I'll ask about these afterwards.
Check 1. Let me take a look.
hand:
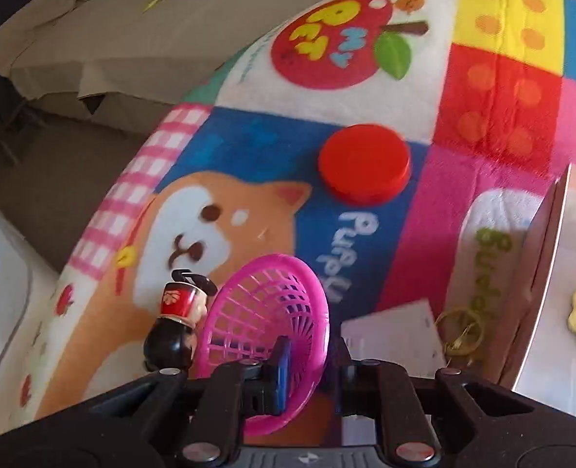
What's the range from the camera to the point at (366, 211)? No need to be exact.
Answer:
24cm.
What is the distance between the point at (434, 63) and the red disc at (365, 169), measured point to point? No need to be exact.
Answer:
12cm.
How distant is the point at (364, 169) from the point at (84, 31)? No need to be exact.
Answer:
136cm.
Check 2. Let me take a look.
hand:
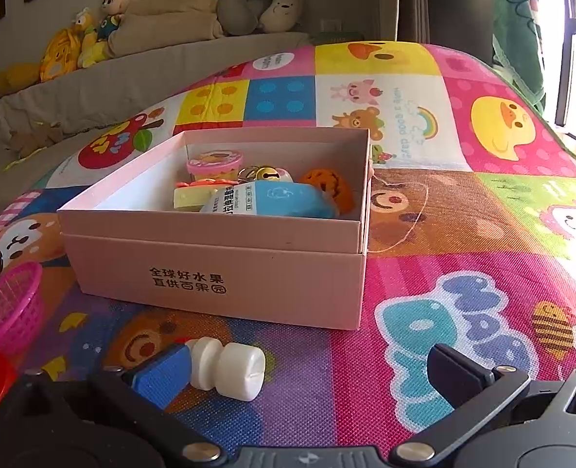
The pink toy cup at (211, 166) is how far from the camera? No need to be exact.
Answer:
33cm.
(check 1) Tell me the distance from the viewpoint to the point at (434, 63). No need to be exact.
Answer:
25cm.
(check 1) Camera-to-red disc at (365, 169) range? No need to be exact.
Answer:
24cm.
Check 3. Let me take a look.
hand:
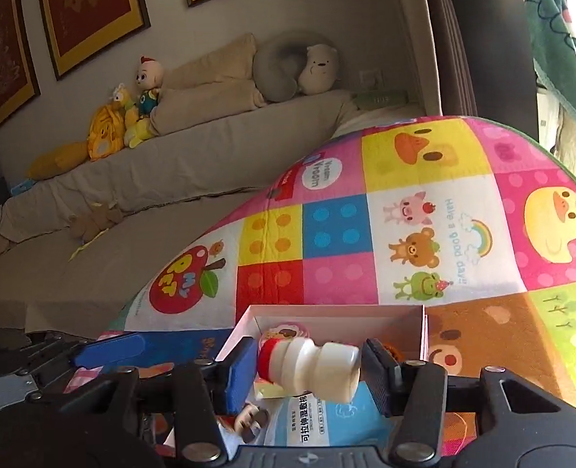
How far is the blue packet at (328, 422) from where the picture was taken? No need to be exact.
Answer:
27cm.
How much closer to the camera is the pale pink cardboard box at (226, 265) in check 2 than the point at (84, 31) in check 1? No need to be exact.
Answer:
85cm.
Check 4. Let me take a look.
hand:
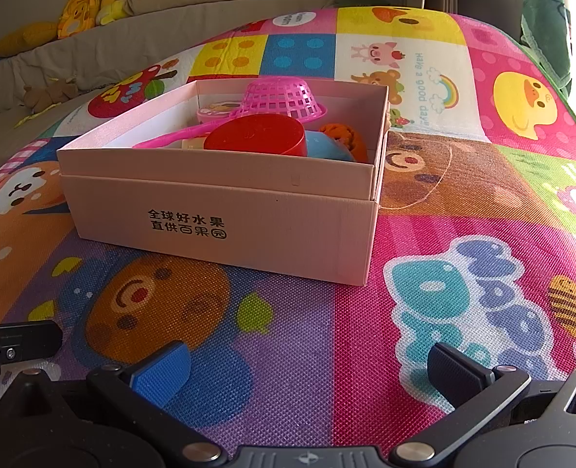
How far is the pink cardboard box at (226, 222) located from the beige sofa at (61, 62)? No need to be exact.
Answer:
165cm.
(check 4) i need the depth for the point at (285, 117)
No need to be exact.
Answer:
23cm.
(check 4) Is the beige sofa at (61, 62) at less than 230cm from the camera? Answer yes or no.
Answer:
Yes.
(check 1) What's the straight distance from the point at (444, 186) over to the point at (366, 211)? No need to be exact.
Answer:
6cm.
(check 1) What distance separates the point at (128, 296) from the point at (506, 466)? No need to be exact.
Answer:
25cm.
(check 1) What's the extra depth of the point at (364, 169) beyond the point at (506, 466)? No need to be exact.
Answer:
20cm.
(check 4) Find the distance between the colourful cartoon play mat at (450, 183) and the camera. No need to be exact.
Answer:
29cm.
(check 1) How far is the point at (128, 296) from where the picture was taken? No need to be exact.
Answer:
25cm.
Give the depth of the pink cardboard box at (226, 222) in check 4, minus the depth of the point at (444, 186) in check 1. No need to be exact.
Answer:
-5cm.
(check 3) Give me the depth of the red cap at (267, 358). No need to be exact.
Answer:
15cm.
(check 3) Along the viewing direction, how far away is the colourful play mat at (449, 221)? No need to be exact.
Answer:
48cm.
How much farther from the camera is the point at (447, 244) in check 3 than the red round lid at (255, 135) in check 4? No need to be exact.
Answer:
25cm.
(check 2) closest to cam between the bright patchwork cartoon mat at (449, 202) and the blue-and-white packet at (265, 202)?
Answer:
The blue-and-white packet.
